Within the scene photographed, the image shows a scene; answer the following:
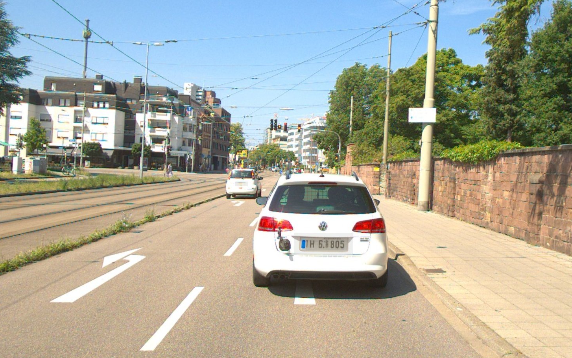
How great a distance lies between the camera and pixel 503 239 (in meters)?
13.4

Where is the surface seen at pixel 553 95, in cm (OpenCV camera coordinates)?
(2433, -722, 5654)

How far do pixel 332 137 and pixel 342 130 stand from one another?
2.48 meters

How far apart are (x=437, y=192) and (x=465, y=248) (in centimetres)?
1153

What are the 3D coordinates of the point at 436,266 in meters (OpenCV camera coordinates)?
(2.38, 1.32, 9.98)

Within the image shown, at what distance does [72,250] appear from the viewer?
11.5 metres

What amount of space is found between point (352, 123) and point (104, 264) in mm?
67782

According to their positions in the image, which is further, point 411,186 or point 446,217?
point 411,186

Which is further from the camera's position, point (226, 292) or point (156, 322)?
point (226, 292)

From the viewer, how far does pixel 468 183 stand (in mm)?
18639

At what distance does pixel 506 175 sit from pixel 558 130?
4012 centimetres

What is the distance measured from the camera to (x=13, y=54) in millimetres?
66167

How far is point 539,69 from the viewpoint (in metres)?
59.7

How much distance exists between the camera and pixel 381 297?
294 inches

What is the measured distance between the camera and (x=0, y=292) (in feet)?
25.9

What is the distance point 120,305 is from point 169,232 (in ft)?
25.9

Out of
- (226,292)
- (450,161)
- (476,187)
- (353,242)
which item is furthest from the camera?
(450,161)

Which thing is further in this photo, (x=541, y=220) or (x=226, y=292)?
(x=541, y=220)

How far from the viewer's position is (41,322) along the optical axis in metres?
6.47

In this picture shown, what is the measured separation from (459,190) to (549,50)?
124 feet

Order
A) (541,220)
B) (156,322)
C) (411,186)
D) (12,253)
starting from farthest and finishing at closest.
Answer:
(411,186) → (541,220) → (12,253) → (156,322)

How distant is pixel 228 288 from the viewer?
26.8ft

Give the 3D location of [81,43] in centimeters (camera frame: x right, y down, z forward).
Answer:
(-742, -470, 2339)
